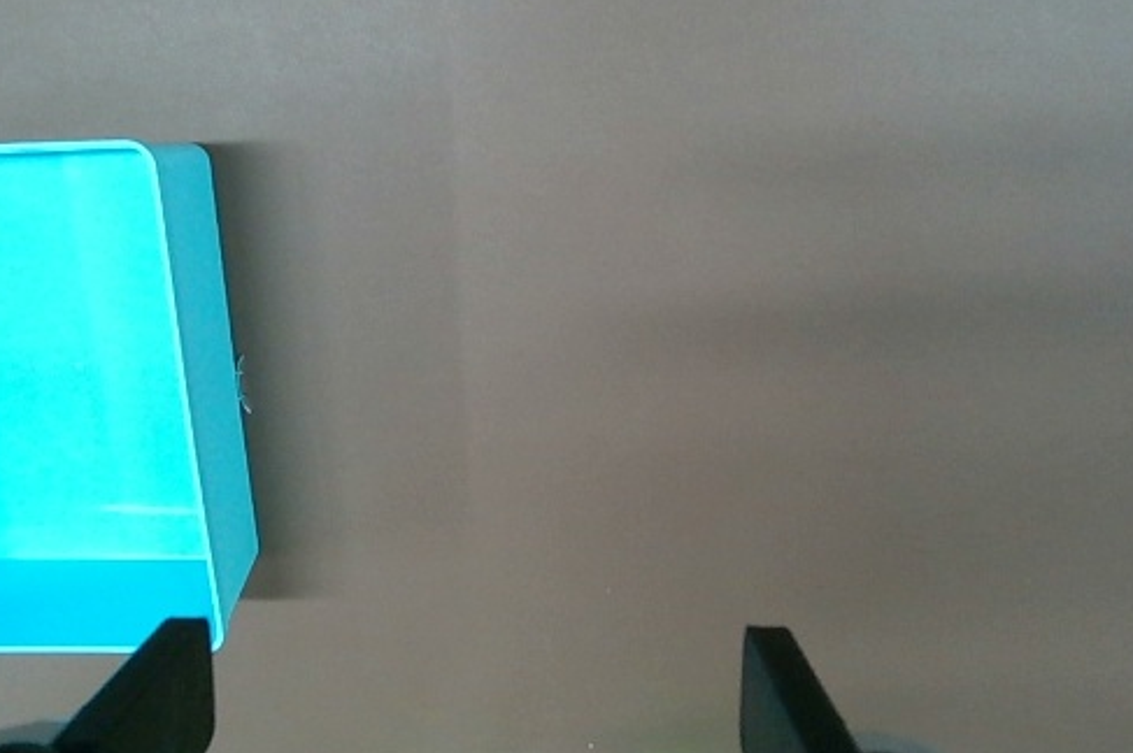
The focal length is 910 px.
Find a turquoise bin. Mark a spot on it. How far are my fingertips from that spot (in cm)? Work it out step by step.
Where the fingertips would meet: pixel (478, 675), depth ≈ 16.4 cm
Turquoise bin: pixel (8, 347), depth ≈ 62.9 cm
Ahead = object depth - fingertip depth = 62.9 - 16.4 = 46.5 cm
Right of the fingertips ≈ -36.0 cm
Down from the fingertips ≈ -5.4 cm
Straight-line distance = sqrt(ahead^2 + right^2 + down^2) = sqrt(46.5^2 + (-36.0)^2 + (-5.4)^2) = 59.1 cm
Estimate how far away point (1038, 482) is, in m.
0.627
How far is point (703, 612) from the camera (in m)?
0.664
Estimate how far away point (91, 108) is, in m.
0.578
